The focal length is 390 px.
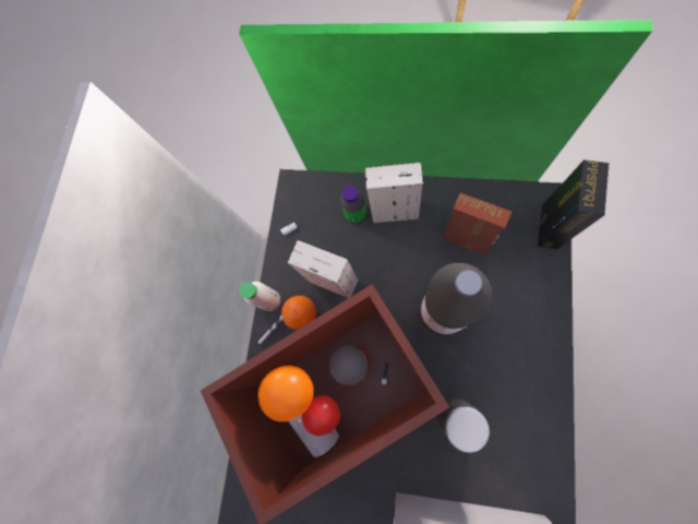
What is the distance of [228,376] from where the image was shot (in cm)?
57.4

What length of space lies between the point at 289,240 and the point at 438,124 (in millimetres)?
418

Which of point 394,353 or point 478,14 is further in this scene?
point 478,14

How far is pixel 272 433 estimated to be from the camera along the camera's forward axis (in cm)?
69.1

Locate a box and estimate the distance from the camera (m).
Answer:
(324, 269), 0.645 m

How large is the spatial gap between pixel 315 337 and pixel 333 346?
14.7cm

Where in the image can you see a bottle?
(455,298)

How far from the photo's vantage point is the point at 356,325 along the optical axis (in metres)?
0.775

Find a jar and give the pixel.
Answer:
[464,426]

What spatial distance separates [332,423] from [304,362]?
0.685 feet

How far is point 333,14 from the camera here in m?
1.738

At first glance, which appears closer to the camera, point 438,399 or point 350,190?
point 438,399

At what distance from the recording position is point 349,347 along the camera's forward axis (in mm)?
667

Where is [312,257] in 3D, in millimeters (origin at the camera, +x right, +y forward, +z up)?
(-62, 653, 8)

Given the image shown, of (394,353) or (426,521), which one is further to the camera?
(394,353)

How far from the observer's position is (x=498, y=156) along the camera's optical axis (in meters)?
0.956

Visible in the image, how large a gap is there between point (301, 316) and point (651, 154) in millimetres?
1436

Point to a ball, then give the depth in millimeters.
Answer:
[348,365], 643 millimeters

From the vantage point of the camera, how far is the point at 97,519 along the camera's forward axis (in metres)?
0.785

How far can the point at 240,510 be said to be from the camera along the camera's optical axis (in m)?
0.730

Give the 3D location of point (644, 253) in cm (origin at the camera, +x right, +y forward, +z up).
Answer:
(100.3, 131.8, 2.8)
